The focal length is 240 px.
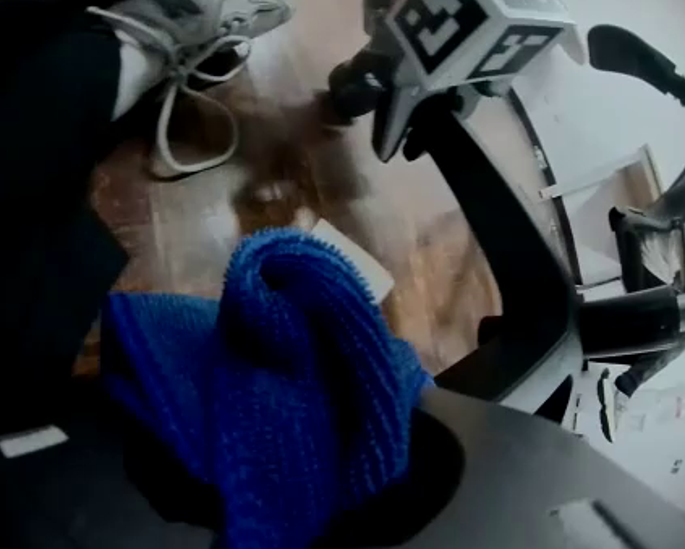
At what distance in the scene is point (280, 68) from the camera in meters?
0.225

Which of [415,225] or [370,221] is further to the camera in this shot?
[415,225]

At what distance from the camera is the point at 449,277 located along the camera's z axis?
1.167ft

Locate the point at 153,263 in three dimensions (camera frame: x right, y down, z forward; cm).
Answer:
(-12.8, -0.5, 13.5)

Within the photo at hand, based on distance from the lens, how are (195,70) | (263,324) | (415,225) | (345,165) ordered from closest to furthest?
(263,324) → (195,70) → (345,165) → (415,225)

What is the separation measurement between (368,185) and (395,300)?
137 millimetres

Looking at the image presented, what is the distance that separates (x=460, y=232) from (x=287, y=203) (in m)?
0.324

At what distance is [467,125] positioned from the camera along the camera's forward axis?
0.601 ft

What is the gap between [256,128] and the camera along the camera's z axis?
0.197 meters

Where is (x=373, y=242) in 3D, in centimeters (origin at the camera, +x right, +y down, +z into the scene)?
(3.4, -3.5, 26.7)

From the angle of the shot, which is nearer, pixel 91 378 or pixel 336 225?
pixel 91 378

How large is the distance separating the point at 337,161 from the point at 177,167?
0.170 m

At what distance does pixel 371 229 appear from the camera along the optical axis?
0.269m

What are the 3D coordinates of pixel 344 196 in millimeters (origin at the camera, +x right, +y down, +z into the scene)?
(3, -82, 251)

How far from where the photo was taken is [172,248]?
0.144 meters

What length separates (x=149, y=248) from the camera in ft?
0.440

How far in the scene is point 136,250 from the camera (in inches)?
5.06

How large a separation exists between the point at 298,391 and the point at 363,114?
1.027ft

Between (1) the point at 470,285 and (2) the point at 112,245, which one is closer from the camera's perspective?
(2) the point at 112,245

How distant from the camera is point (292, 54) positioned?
241 millimetres

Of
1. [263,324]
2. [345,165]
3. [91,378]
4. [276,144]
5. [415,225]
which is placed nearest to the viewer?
[263,324]

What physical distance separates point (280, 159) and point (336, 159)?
7.0cm

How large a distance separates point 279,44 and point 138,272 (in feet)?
1.072
